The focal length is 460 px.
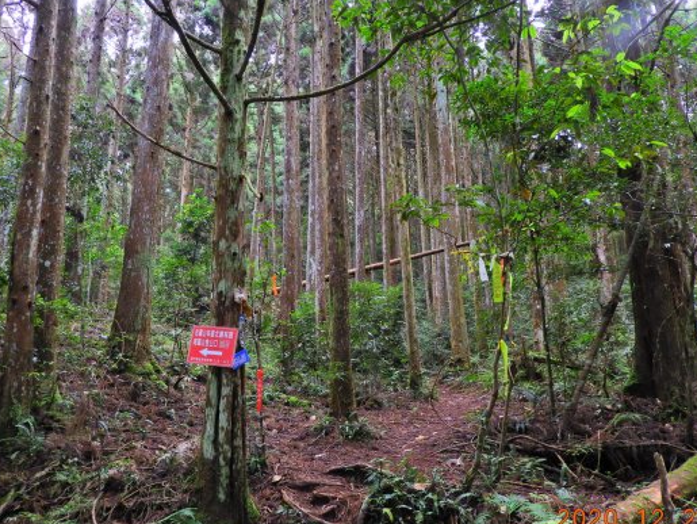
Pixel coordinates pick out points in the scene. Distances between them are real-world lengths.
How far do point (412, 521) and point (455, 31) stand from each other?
173 inches

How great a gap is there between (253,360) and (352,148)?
17.1 m

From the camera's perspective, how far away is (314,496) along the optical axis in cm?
395

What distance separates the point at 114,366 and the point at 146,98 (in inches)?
184

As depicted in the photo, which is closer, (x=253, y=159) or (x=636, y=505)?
(x=636, y=505)

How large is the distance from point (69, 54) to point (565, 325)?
7.71m

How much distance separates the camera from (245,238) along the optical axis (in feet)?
11.0

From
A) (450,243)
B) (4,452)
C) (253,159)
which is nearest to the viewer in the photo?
(4,452)

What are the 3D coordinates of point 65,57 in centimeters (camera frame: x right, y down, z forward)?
(-377, -272, 610)

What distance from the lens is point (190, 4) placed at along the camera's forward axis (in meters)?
18.2

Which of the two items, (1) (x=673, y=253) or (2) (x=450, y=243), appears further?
(2) (x=450, y=243)

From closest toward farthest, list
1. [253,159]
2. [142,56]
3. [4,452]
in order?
[4,452], [142,56], [253,159]

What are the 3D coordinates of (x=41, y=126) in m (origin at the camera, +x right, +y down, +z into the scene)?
(-3.41, -1.50, 5.06)

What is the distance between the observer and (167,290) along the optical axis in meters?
9.28

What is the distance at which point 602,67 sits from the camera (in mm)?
4076

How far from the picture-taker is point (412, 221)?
27.3 metres

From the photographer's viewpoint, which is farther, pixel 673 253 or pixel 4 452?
pixel 673 253

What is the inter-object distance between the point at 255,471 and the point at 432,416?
3.95m

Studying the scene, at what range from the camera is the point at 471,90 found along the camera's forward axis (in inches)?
180

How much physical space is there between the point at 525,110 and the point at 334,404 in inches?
172

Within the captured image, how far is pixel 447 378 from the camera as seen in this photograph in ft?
35.7

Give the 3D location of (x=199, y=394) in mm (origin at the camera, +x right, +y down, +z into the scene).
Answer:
(-2441, 2178, 7354)

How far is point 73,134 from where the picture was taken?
9122mm
